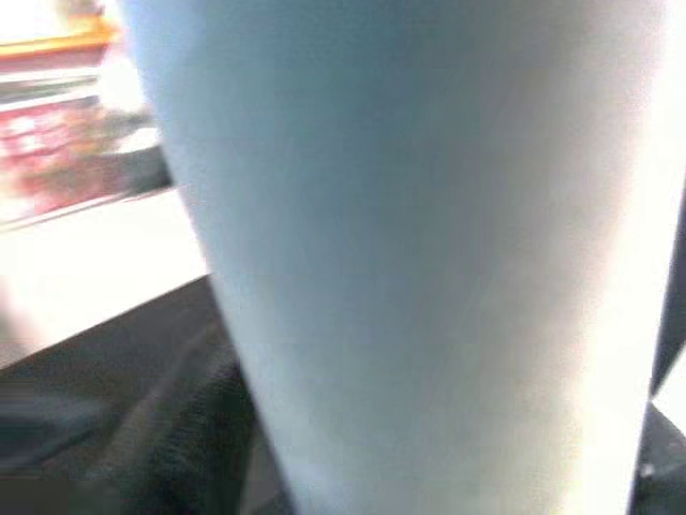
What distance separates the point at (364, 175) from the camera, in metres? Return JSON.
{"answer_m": 0.048}
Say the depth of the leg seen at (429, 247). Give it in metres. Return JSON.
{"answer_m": 0.050}
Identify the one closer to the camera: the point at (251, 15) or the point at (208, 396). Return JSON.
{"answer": "point at (251, 15)"}
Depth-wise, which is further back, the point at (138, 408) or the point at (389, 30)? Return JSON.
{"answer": "point at (138, 408)"}
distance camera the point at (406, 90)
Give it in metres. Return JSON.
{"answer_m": 0.044}
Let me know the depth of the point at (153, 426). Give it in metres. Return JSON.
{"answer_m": 0.061}
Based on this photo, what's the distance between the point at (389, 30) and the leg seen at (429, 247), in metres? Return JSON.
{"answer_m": 0.023}
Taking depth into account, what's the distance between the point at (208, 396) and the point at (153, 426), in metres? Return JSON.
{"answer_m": 0.008}
